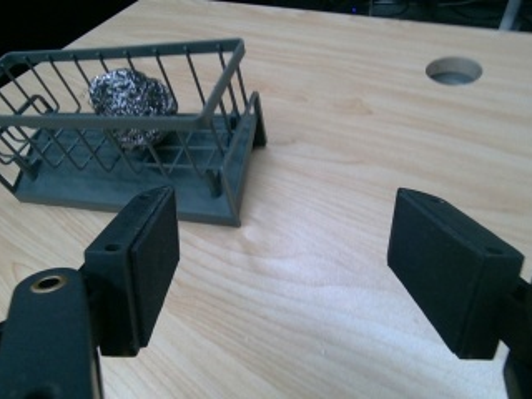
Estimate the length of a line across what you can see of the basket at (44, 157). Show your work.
Physical span ≈ 13.3 cm
Opposite edges: (95, 49), (105, 210)
Apparent span = √((105 − 95)² + (210 − 49)²) = 161 px
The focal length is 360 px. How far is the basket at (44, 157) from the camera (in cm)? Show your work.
Depth = focal length × physical span ÷ apparent span = 360 × 13.3 ÷ 161 = 29.7 cm
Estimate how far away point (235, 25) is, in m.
0.505
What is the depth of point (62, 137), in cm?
34.7
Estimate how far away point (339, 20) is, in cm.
45.6
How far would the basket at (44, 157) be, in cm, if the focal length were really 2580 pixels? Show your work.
Depth = focal length × physical span ÷ apparent span = 2580 × 13.3 ÷ 161 = 213.1 cm
